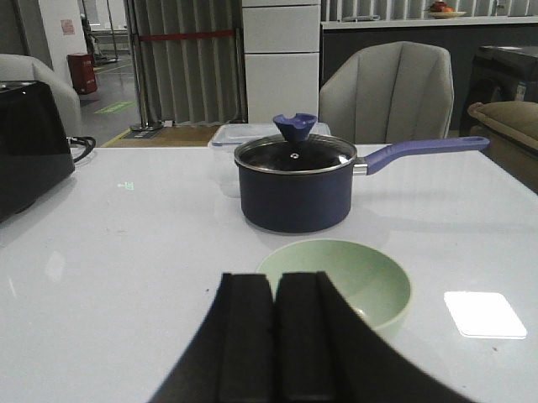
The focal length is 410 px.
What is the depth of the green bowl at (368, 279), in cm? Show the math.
True size: about 13.2 cm
Opposite edges: (272, 252), (408, 303)
Size in pixels = sqrt((408 - 272)^2 + (303 - 252)^2) = 145 px
Distance from the camera = focal length * true size / size in pixels = 410 * 13.2 / 145 = 37.3 cm
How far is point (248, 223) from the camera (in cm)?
58.5
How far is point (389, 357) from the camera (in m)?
0.077
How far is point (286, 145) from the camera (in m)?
0.590
